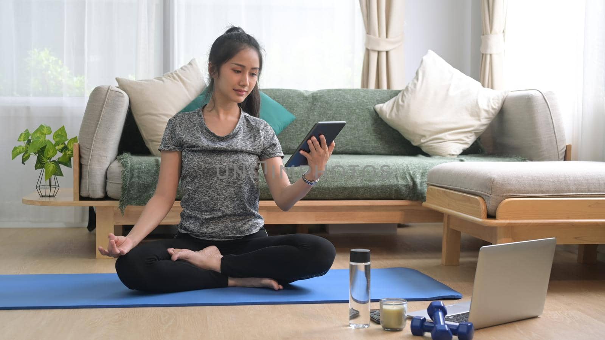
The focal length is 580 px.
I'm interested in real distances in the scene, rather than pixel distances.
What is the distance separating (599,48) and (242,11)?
203 cm

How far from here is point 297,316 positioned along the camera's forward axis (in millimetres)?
1632

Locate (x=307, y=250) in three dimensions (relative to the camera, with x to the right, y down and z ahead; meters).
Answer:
(0.02, 0.25, 1.83)

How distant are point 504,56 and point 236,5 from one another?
5.50 ft

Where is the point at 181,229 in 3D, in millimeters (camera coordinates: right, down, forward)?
(-409, 200, 1972)

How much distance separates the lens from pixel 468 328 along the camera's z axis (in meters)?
1.38

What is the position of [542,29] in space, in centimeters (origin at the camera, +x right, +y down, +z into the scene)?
(128, -75, 313)

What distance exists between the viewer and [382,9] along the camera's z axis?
3629 mm

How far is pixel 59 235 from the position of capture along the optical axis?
3.15 metres

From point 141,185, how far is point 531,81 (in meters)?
2.21

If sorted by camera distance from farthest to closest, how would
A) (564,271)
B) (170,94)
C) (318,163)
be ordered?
(170,94) > (564,271) > (318,163)

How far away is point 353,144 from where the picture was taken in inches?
124

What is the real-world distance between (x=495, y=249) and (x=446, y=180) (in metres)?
0.88

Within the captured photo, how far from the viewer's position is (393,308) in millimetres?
1494

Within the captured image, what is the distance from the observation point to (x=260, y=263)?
1.84m

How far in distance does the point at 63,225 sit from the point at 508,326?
2752 millimetres

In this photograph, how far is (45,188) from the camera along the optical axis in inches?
114

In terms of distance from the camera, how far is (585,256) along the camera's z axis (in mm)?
2486

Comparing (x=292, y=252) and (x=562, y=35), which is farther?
(x=562, y=35)

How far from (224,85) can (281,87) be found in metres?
1.84

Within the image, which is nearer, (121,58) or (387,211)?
(387,211)

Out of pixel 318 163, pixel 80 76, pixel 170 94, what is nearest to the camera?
pixel 318 163

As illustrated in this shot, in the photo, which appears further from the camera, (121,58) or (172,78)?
(121,58)
